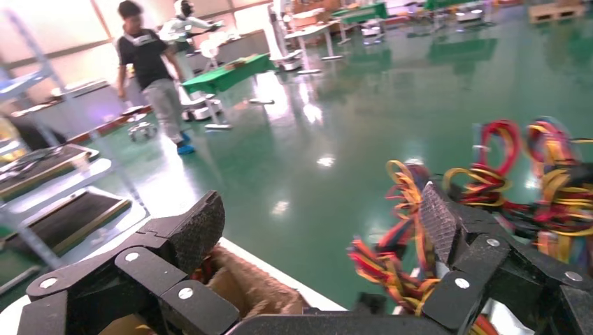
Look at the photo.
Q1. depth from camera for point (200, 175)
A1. 2.98 meters

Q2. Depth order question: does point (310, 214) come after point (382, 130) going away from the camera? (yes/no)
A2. No

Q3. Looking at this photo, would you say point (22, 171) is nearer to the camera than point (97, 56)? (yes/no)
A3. Yes

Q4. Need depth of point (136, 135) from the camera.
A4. 4.42 meters

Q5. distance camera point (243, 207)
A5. 2.36 meters

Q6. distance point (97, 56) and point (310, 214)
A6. 4.96 meters

